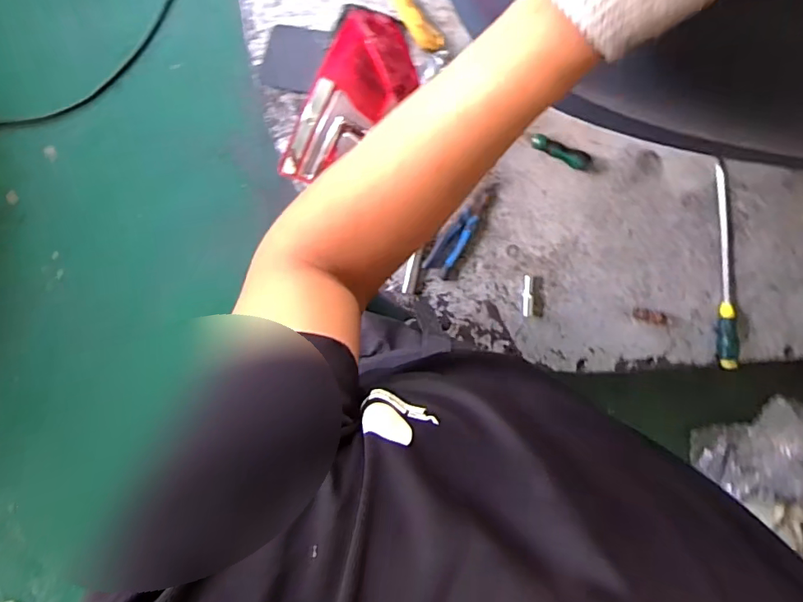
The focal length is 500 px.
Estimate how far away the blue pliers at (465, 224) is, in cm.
96.3
